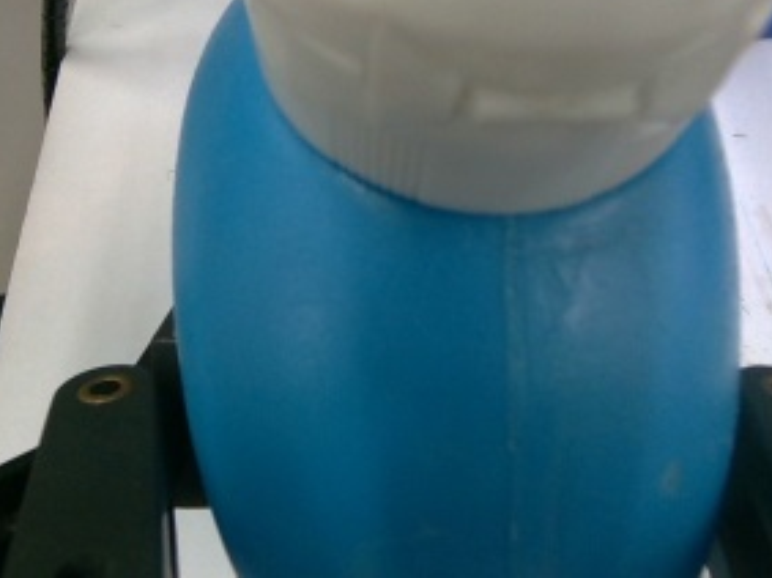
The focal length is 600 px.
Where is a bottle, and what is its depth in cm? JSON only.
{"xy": [455, 247], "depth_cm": 5.9}
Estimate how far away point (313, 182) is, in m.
0.063
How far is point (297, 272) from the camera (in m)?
0.062
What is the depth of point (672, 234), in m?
0.064
